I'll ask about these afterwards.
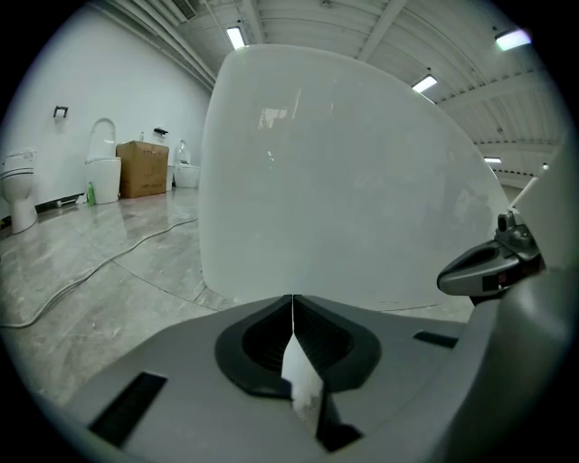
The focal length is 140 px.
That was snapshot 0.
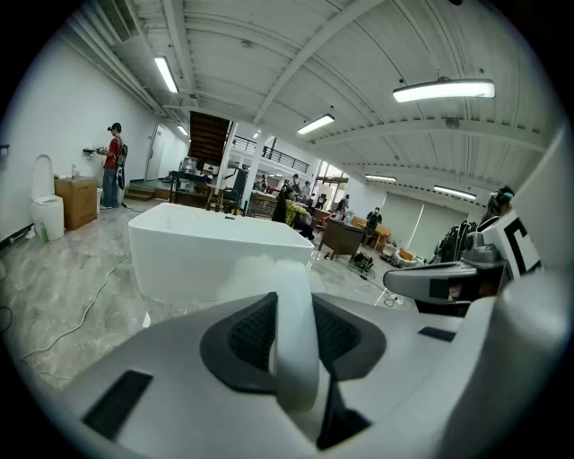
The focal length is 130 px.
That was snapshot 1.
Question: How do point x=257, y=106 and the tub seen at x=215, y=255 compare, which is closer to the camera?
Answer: tub seen at x=215, y=255

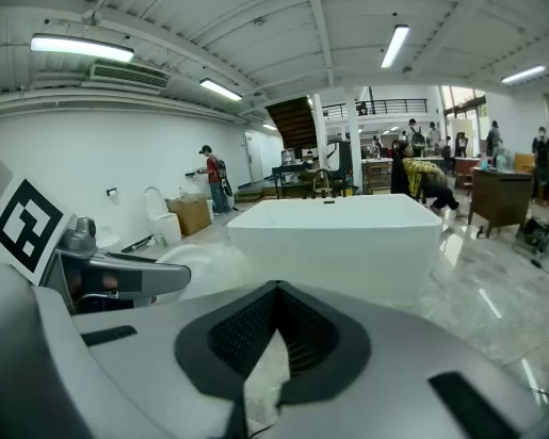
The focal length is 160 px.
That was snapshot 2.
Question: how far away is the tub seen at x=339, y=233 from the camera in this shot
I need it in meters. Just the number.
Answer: 0.899

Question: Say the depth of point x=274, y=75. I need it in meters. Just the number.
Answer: 2.617

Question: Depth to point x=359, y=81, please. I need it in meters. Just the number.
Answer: 2.679

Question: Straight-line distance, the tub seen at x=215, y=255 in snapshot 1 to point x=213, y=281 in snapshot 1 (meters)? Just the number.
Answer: 0.231

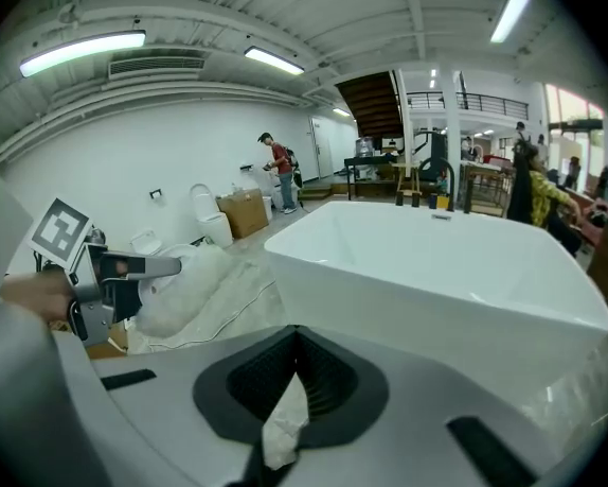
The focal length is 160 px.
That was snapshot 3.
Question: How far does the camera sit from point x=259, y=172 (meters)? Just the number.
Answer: 3.226

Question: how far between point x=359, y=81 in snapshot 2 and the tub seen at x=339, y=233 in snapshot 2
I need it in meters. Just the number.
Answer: 4.026

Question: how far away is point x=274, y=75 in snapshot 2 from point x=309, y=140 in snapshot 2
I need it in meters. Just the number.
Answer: 2.597

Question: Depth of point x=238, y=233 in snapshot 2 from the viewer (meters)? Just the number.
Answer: 1.168

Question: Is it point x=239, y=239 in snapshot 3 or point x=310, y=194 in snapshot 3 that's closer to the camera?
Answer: point x=239, y=239 in snapshot 3

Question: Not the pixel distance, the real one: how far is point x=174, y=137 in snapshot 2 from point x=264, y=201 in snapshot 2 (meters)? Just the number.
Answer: 2.878

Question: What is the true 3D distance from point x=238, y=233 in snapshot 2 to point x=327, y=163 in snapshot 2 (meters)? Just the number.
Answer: 3.783

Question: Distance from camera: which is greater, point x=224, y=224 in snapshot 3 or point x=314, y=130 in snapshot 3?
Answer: point x=314, y=130 in snapshot 3

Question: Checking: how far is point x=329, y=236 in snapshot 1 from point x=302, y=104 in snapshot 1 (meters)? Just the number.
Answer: 2.805

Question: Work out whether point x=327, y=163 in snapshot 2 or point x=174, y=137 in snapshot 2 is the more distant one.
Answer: point x=327, y=163 in snapshot 2

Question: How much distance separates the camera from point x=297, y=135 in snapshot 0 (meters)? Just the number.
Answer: 0.197

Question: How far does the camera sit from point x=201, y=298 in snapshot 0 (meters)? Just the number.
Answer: 0.272

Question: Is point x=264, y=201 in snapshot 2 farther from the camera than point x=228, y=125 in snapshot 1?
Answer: no

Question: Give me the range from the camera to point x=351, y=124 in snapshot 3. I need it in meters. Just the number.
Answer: 6.123

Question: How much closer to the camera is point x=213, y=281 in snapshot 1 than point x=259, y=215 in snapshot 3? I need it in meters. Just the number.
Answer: 1.600

